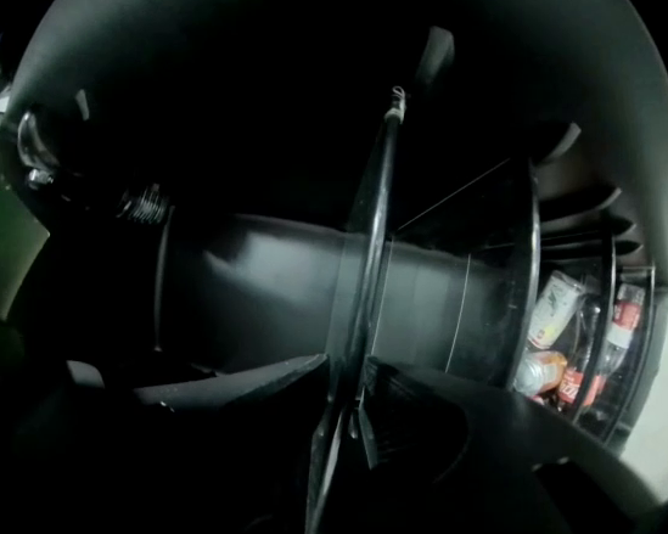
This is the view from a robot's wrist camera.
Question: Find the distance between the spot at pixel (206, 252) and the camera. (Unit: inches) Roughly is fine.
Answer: Maybe 11 inches.

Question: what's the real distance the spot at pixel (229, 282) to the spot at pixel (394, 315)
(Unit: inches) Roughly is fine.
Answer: They're about 10 inches apart.

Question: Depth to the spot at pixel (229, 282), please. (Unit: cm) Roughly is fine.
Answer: It's about 26 centimetres away.

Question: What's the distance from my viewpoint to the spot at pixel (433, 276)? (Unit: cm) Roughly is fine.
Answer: I'd say 27 centimetres.

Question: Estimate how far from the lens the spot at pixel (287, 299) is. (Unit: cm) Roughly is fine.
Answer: Close to 27 centimetres.

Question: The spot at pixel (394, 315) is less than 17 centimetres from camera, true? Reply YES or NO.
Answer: NO

